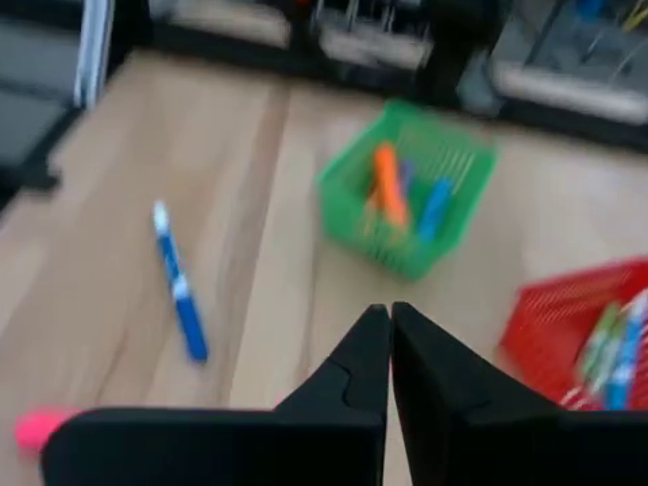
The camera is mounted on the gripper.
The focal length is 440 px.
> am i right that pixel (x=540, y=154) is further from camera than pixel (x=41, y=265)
Yes.
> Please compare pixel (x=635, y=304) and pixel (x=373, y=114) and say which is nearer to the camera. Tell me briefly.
Pixel (x=635, y=304) is closer to the camera.
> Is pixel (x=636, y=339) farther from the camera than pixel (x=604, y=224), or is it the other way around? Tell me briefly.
The farther one is pixel (x=604, y=224).
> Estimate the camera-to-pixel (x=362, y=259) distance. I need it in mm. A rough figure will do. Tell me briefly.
It's 351mm away.
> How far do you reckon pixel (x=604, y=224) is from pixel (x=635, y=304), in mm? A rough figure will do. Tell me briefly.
Straight line: 137mm.
